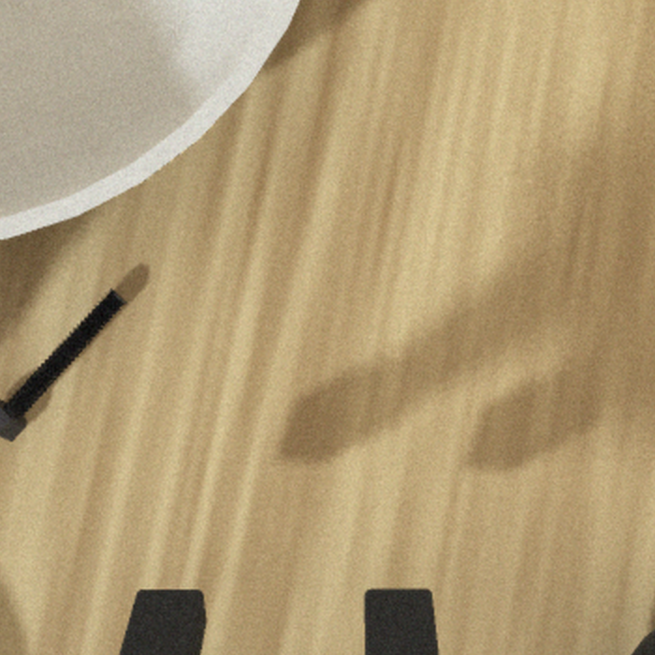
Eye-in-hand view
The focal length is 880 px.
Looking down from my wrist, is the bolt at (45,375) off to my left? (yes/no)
Yes.

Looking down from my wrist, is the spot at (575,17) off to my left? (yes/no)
No.

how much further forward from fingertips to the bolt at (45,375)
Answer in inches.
1.4 in.

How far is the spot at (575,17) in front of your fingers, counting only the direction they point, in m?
0.072 m.

